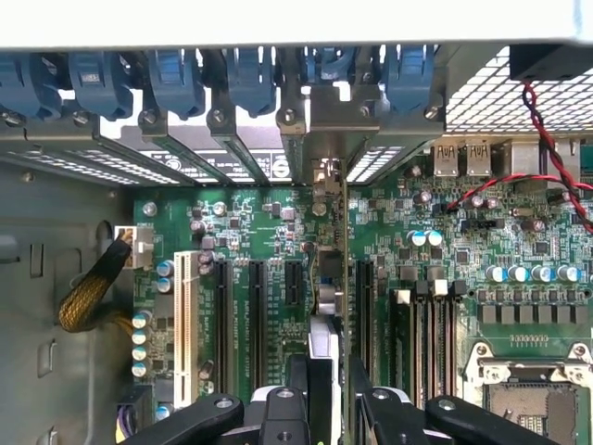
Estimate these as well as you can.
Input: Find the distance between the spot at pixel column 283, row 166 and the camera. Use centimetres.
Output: roughly 21.5 centimetres
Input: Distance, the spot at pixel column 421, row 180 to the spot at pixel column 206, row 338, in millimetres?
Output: roughly 156 millimetres
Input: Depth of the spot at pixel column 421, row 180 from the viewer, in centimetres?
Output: roughly 21.2 centimetres
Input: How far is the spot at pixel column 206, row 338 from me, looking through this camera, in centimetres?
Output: roughly 21.4 centimetres
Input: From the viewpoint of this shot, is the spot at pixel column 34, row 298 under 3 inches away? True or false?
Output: false
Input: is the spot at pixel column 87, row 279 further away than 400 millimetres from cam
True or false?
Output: false
